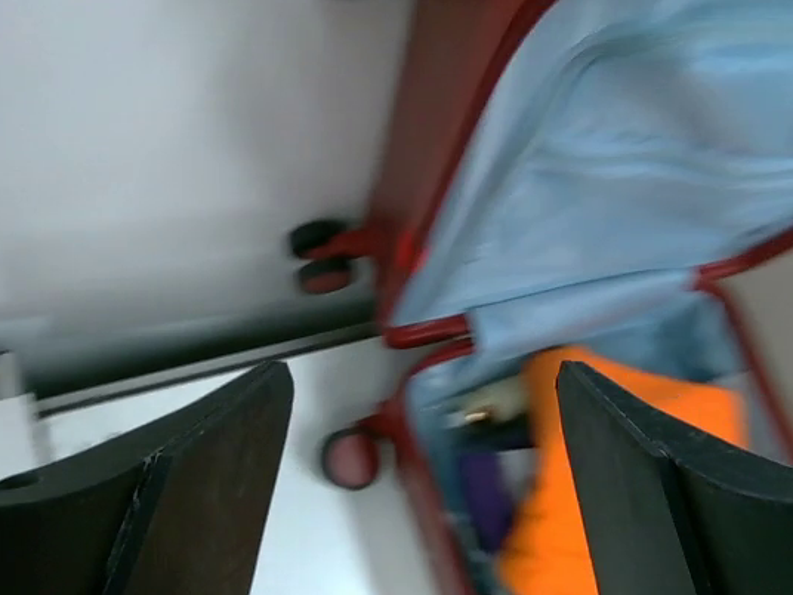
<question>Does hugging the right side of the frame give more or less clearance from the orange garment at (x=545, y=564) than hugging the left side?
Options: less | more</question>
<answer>less</answer>
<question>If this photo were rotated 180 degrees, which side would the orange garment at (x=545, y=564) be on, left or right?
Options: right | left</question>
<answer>left</answer>
